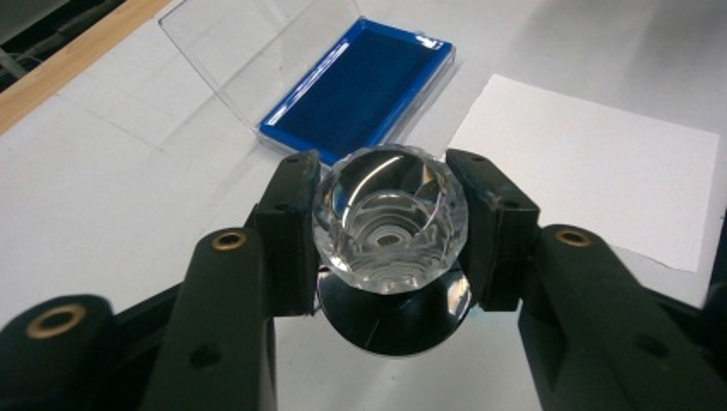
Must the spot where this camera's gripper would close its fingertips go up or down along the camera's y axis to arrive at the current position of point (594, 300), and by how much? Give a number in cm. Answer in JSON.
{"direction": "down", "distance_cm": 2.0}

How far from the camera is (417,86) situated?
0.260 m

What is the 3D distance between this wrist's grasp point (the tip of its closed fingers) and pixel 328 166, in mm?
139

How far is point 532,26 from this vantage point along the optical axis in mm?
296

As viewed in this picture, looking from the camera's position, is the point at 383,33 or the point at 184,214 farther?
the point at 383,33

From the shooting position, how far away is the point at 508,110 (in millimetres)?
257

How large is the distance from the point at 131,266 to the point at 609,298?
0.844ft

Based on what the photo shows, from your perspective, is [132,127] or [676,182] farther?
[132,127]

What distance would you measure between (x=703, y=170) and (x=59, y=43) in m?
2.126

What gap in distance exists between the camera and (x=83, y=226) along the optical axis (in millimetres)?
256

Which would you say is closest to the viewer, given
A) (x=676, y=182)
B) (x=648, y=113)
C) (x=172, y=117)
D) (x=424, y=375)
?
(x=424, y=375)

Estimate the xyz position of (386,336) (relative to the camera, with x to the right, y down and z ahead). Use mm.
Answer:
(6, 35, 100)

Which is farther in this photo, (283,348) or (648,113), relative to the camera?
(648,113)

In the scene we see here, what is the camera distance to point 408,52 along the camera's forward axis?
279 millimetres

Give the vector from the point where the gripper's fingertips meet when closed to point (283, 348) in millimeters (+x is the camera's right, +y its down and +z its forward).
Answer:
(-47, 80, 90)

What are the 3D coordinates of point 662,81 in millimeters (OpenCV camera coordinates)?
(203, -85, 251)

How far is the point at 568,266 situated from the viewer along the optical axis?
0.228ft

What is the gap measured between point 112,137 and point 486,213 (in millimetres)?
320

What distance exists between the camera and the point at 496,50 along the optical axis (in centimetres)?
28.8

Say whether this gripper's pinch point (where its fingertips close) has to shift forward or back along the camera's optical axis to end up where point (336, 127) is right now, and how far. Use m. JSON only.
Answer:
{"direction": "forward", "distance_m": 0.143}

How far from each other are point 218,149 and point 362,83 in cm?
11.7

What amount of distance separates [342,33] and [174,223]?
210 mm

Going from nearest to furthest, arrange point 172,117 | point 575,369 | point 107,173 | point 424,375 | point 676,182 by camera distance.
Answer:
point 575,369 → point 424,375 → point 676,182 → point 107,173 → point 172,117

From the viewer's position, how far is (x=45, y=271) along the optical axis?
0.792 feet

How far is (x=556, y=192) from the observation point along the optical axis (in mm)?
221

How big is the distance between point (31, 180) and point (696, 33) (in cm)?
50.9

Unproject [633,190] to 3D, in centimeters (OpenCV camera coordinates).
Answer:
(15.7, -0.9, 21.5)
